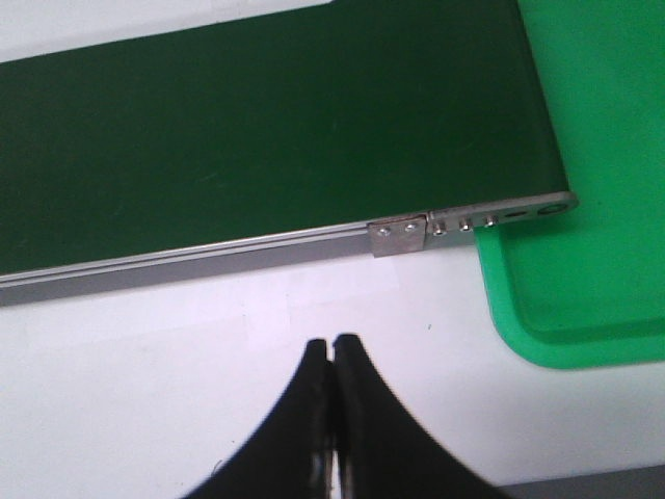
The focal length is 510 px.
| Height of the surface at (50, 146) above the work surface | 2.8 in |
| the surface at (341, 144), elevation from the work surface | 2.7 in |
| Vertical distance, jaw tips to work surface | 8.6 in |
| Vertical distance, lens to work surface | 13.4 in |
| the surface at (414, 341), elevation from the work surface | 0.0 in |
